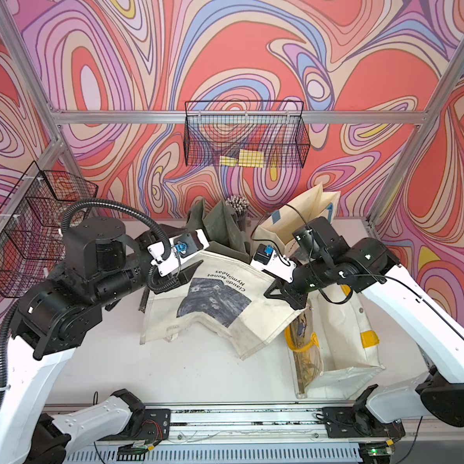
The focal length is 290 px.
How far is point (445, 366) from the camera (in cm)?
41.9
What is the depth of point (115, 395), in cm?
65.4
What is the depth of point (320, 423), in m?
0.760
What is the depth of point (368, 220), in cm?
126.2
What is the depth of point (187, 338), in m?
0.909
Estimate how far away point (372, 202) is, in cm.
121.2
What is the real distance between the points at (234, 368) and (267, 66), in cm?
89.0
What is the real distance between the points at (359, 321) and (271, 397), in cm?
32.1
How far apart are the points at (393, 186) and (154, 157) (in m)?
0.918
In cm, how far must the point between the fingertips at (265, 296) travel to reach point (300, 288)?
11.7
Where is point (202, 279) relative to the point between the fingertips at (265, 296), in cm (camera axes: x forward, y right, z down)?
0.1, -14.7, -3.8
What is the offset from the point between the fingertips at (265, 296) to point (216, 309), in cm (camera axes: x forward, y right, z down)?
10.4, -11.6, 5.5
